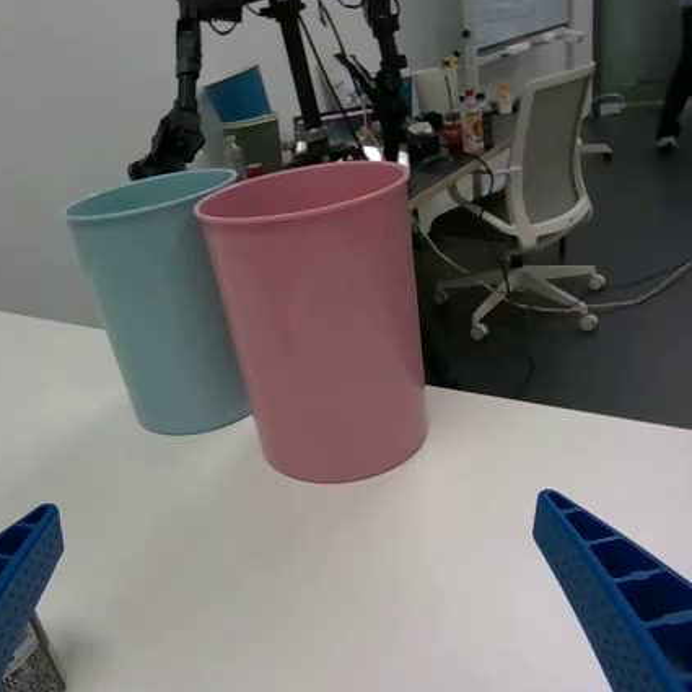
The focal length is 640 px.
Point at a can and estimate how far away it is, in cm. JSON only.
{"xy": [33, 683], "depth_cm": 34.8}
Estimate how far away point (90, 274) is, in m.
0.57
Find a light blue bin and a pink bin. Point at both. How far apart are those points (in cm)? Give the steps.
Light blue bin: pixel (150, 274), depth ≈ 54.5 cm
Pink bin: pixel (318, 295), depth ≈ 43.6 cm
Gap across the image ≈ 14.1 cm
Depth gap = 54.5 − 43.6 = 10.9 cm
Distance = √(gap across the image² + depth gap²) = √(14.1² + 10.9²) = 17.8 cm
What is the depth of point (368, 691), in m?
0.34
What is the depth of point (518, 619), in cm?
36.6
